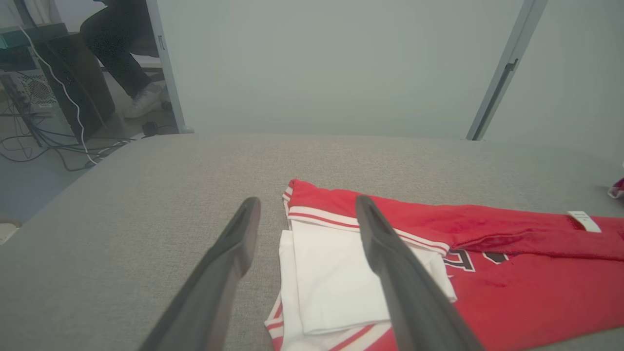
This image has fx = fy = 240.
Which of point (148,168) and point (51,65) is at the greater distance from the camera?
point (51,65)
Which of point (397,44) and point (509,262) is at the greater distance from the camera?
point (397,44)
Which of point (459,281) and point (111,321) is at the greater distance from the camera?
point (459,281)
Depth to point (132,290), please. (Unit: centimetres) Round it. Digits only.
21
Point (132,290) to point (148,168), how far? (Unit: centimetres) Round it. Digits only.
21
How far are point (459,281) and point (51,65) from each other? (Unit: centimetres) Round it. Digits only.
145
